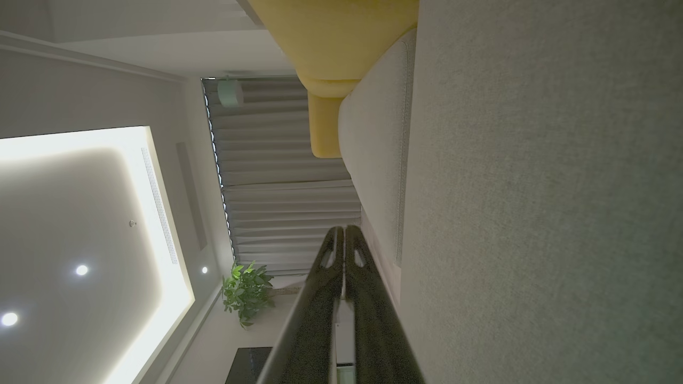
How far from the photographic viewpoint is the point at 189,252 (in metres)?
3.436

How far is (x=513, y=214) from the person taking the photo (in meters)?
0.160

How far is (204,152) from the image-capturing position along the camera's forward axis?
11.801ft

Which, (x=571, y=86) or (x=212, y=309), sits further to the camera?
(x=212, y=309)

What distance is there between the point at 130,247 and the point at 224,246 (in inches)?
64.12

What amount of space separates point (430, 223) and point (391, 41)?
1.924 ft

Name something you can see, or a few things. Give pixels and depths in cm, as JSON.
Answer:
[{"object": "cushion", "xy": [533, 213], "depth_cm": 14.5}]

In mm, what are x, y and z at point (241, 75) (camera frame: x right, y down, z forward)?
(-1229, -1698, 3204)

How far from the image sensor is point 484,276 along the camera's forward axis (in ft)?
0.622

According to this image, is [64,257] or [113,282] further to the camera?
[113,282]

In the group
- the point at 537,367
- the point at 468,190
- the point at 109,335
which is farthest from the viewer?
the point at 109,335

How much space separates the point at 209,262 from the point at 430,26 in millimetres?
4332

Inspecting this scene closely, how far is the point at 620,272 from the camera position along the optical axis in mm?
103

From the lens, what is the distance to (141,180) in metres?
2.637

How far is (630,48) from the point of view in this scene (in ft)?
0.304

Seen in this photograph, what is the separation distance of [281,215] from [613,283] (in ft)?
13.126

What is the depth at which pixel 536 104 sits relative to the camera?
0.140 metres

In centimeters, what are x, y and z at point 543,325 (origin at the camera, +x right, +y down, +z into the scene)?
(11.1, 6.1, 14.1)
